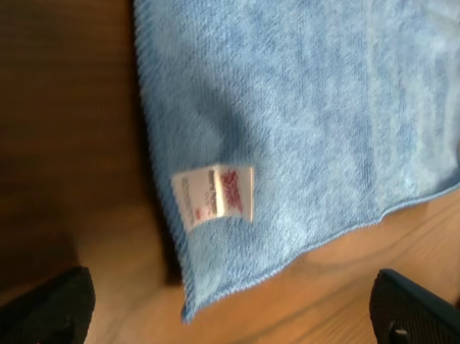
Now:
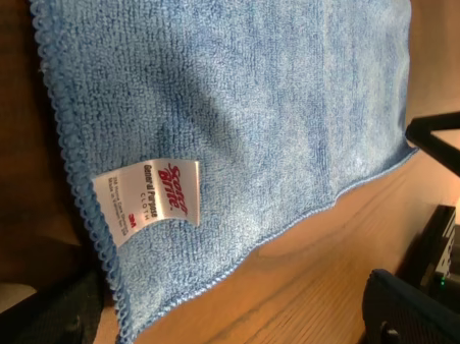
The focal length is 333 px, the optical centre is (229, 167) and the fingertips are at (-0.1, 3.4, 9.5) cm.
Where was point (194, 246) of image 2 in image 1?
[247, 243]
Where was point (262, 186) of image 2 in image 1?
[308, 197]
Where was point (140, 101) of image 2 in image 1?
[207, 118]
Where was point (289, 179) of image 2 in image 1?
[334, 193]
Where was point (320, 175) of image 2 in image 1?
[365, 192]
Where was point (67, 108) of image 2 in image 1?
[156, 122]
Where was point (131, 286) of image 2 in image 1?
[195, 266]
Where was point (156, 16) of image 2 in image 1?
[222, 52]
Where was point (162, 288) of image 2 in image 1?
[219, 275]
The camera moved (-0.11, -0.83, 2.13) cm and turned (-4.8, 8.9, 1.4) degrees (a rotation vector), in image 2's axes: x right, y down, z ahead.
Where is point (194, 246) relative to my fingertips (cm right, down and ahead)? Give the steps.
Match in image 1: (247, 243)
Lens distortion: small
Corrected for the turn = (247, 243) rotated by (4.8, -8.9, -1.4) degrees = (197, 214)
Disparity in y = 214 - 246 = -32 px
Pixels from centre = 214 - 167 = 47 px
Depth = (focal length × move down - pixels from centre × move ahead) / disparity = (333 × (-0.83) - 47 × 2.13) / (-32) = (-276.39 - 100.11) / (-32) = -376.5 / (-32) = 11.8 cm
Right of the camera = (x - centre x) × depth / focal length = (194 - 229) × 11.8 / 333 = -1.2 cm
Down from the camera = (y - centre y) × depth / focal length = (246 - 167) × 11.8 / 333 = 2.8 cm
Offset = (right, down, depth) - fingertips = (-1.2, 2.8, 11.8) - (-0.1, 3.4, 9.5) = (-1.1, -0.6, 2.3) cm
Between the fingers? no
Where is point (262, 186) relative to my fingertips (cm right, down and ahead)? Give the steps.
Match in image 1: (308, 197)
Lens distortion: small
Corrected for the turn = (308, 197) rotated by (4.8, -8.9, -1.4) degrees = (255, 167)
Disparity in y = 167 - 186 = -19 px
Pixels from centre = 167 - 167 = 0 px
Depth = (focal length × move down - pixels from centre × move ahead) / disparity = (333 × (-0.83) - 0 × 2.13) / (-19) = (-276.39 - 0) / (-19) = -276.39 / (-19) = 14.5 cm
Right of the camera = (x - centre x) × depth / focal length = (262 - 229) × 14.5 / 333 = 1.4 cm
Down from the camera = (y - centre y) × depth / focal length = (186 - 167) × 14.5 / 333 = 0.8 cm
Offset = (right, down, depth) - fingertips = (1.4, 0.8, 14.5) - (-0.1, 3.4, 9.5) = (1.5, -2.6, 5.0) cm
Between the fingers? no
